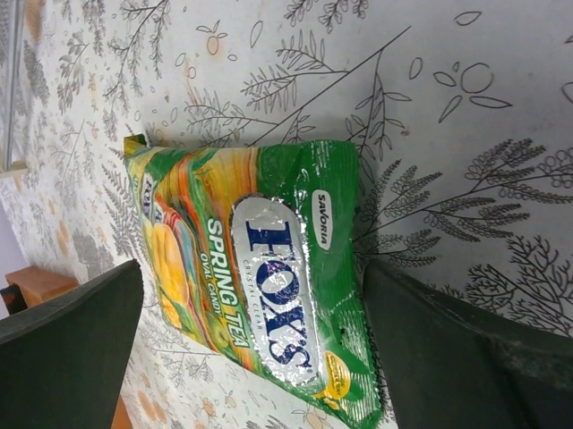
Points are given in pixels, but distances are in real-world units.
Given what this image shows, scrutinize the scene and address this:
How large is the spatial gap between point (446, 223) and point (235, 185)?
0.08 metres

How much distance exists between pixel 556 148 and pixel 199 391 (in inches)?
11.97

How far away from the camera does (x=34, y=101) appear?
0.39 meters

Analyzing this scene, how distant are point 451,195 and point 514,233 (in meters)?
0.02

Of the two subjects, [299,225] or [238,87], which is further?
[238,87]

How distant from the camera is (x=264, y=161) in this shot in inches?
5.92

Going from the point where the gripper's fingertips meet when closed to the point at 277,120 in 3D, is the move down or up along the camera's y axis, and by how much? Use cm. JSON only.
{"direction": "up", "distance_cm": 6.0}

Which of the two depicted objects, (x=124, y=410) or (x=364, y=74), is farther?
(x=124, y=410)

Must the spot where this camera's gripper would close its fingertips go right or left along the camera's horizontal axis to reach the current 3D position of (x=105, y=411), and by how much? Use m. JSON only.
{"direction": "left", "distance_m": 0.039}

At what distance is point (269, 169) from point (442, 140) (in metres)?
0.06

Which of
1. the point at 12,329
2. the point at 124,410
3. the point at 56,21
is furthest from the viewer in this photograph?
the point at 124,410

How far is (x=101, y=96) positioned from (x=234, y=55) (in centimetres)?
15.4

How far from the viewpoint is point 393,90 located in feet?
0.41

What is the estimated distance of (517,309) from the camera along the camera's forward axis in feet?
0.40

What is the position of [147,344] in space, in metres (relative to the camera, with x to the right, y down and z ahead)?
(-0.139, 0.130, 0.374)

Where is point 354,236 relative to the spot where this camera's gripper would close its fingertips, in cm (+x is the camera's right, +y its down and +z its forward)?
(4.0, -1.1, 0.7)

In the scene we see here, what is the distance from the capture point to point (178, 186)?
18.5 centimetres

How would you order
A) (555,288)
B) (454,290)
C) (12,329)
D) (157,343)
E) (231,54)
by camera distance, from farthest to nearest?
(157,343), (231,54), (454,290), (555,288), (12,329)

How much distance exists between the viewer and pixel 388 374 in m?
0.13

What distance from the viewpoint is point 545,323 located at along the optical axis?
0.386 feet

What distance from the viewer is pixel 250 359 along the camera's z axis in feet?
0.62

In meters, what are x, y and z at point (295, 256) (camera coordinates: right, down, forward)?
(0.003, 0.016, 0.148)

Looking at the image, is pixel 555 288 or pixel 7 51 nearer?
pixel 555 288

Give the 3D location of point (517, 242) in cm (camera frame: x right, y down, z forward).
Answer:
(6.6, 0.8, 11.6)

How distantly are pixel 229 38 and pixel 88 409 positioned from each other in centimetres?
14.9

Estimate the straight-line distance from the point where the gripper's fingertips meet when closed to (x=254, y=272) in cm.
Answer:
1.6

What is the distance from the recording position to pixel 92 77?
0.27 m
